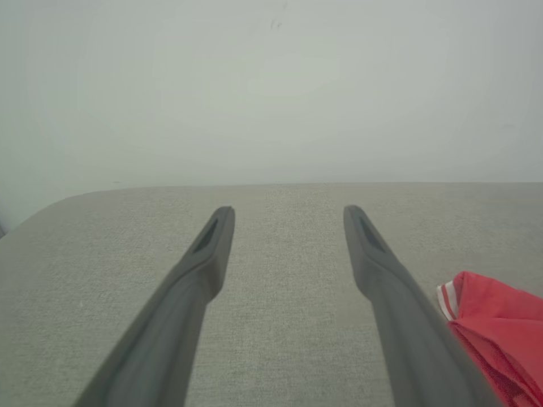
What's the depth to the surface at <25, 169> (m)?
0.691
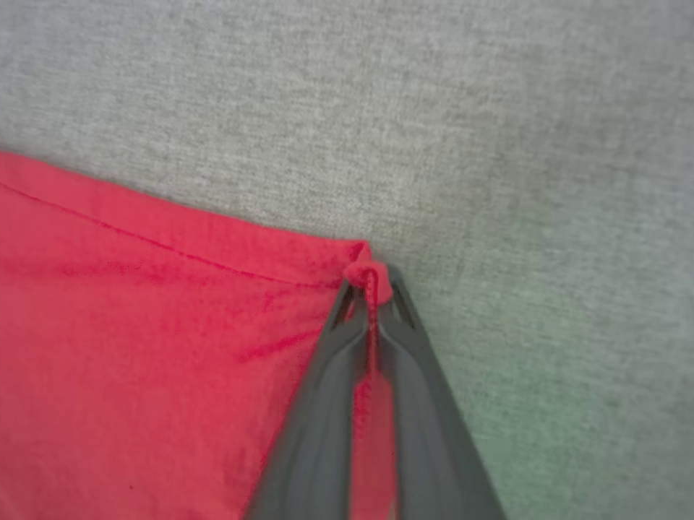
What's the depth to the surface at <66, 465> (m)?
0.118
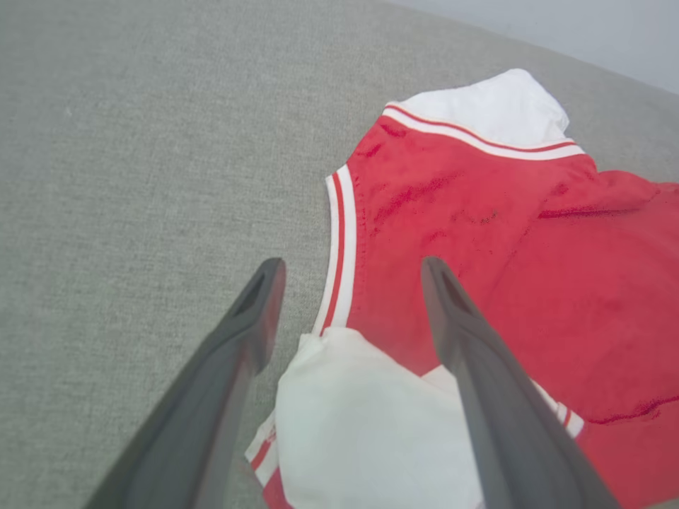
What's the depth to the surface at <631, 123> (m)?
0.331
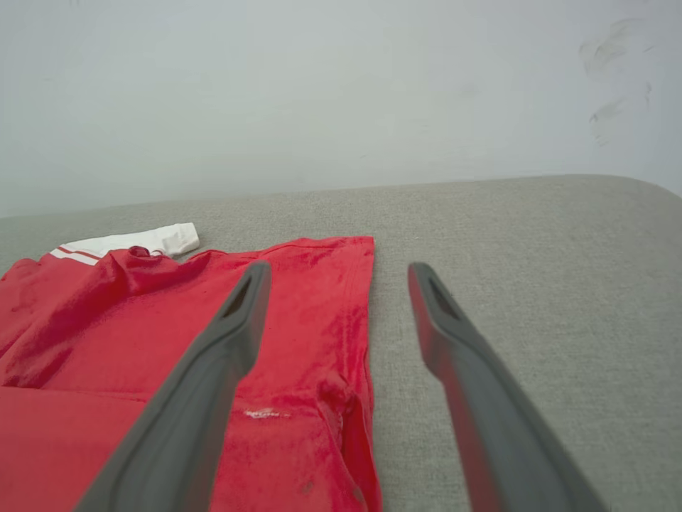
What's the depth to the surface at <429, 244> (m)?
0.320
